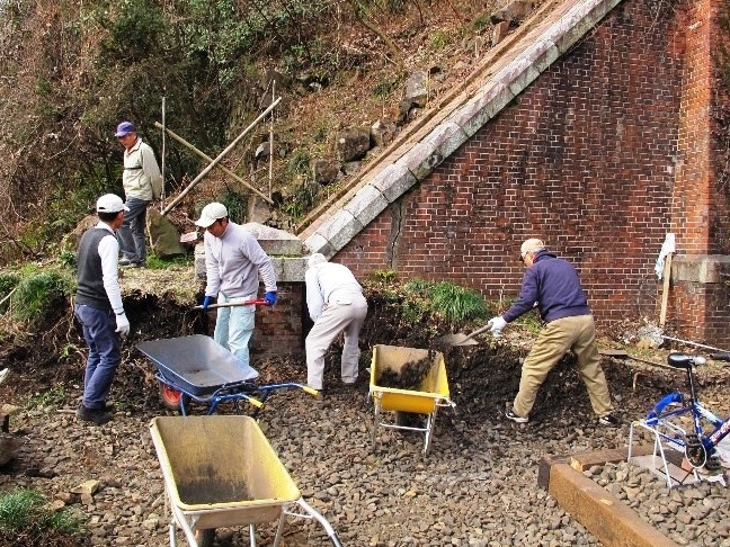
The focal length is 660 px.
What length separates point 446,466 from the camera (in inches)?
219

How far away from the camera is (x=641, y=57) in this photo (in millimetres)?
9005

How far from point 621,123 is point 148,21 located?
8536 millimetres

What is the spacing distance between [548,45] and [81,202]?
8963 mm

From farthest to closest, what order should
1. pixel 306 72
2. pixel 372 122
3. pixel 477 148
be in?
pixel 306 72 → pixel 372 122 → pixel 477 148

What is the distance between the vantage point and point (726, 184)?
8.90 m

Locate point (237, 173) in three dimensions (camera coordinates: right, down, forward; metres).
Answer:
(-2.28, -1.78, 11.82)

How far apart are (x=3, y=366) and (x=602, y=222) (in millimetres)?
7484

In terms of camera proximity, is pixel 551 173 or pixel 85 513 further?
pixel 551 173

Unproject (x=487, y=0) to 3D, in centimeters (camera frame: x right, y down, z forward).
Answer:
(234, -523, 1274)

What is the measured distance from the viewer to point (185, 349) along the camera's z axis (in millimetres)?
5953

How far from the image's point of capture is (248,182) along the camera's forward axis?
10970 millimetres

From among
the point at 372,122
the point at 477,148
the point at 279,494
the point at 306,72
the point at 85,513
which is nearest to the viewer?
the point at 279,494

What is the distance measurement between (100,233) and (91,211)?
7.41m

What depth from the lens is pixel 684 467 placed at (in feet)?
15.7

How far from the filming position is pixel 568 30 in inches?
337

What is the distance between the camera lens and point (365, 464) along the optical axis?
555 cm

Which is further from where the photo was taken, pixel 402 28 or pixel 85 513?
pixel 402 28

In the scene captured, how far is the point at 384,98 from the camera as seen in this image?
11.6 metres

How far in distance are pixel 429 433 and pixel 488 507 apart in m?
0.79

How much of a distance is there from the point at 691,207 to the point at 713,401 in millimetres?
2843

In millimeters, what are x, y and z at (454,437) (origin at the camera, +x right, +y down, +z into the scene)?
(819, 1500, 6088)

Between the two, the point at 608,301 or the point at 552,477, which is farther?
the point at 608,301
